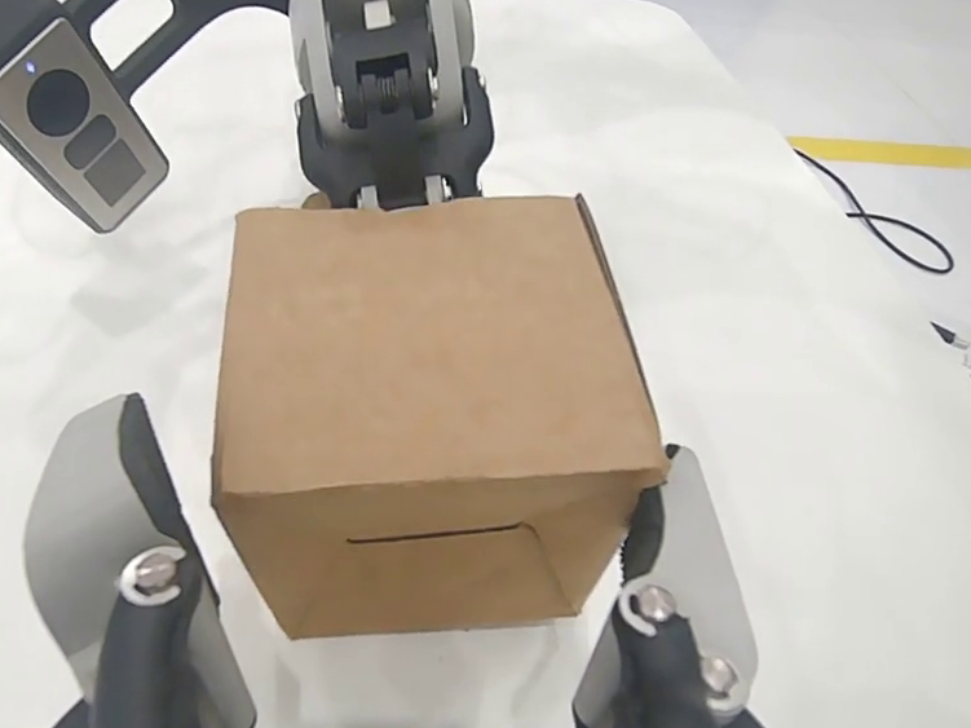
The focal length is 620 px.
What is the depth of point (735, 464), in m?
0.22
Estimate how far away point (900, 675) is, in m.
0.17
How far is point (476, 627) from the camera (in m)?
0.17
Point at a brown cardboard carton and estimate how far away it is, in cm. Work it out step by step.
Position in the image: (437, 431)
Endpoints: (217, 426), (651, 405)
Apparent span = sqrt((651 - 217)**2 + (426 - 405)**2) = 435 px
Physical span ~ 7.6 cm
Depth = focal length * physical span / apparent span = 620 * 7.6 / 435 = 10.8 cm
